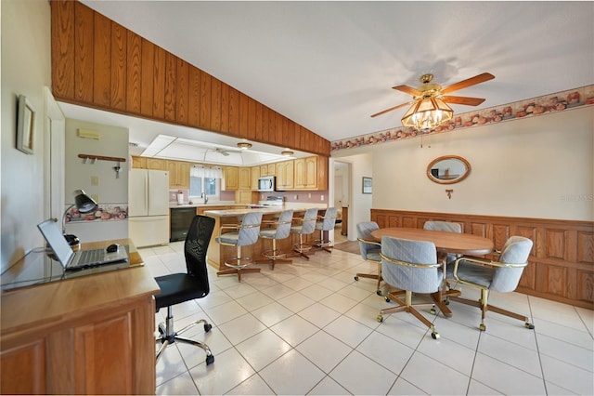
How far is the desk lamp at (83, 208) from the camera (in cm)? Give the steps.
Endpoints: (89, 195), (66, 241)
Actual size ≈ 33.0 cm
Size in the image = √((89 − 66)² + (241 − 195)²) = 51 px
Focal length ≈ 220 px
Distance from the camera = focal length × actual size / size in the image = 220 × 33.0 / 51 = 142.4 cm
